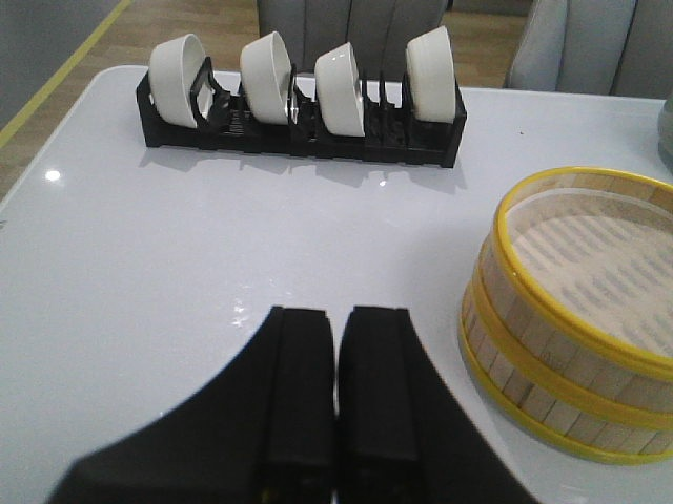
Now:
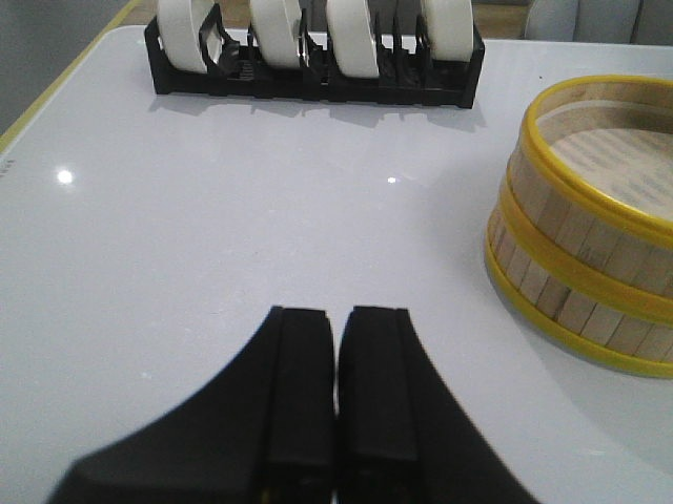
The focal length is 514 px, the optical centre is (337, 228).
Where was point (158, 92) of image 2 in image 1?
[148, 145]
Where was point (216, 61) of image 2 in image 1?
[205, 115]
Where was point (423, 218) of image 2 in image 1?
[401, 289]
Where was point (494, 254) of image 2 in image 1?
[466, 335]
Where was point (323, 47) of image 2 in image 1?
[311, 100]
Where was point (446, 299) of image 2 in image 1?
hidden
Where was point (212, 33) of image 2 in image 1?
[204, 84]
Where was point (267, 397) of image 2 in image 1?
on the gripper
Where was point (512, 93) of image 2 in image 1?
[493, 151]
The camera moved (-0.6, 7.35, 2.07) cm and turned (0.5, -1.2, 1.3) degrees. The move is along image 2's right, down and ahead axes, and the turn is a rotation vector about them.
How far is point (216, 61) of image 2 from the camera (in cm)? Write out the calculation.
Same point in image 1: (205, 115)
Lens distortion: small
With the camera's turn undone = (205, 115) rotated by (-0.5, 1.2, -1.3) degrees = (214, 123)
Parallax in y = 123 - 61 = 62 px
Pixels from centre = 123 - 228 = -105 px
Depth = (focal length * move down - pixels from centre * move ahead) / parallax = (514 * 7.35 - (-105) * 2.07) / 62 = (3777.9 - (-217.35)) / 62 = 3995.25 / 62 = 64.4 cm
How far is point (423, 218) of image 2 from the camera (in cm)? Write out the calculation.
Same point in image 1: (401, 289)
Lens distortion: small
With the camera's turn undone = (401, 289) rotated by (-0.5, 1.2, -1.3) degrees = (413, 292)
Parallax in y = 292 - 218 = 74 px
Pixels from centre = 292 - 228 = 64 px
Depth = (focal length * move down - pixels from centre * move ahead) / parallax = (514 * 7.35 - 64 * 2.07) / 74 = (3777.9 - 132.48) / 74 = 3645.42 / 74 = 49.3 cm
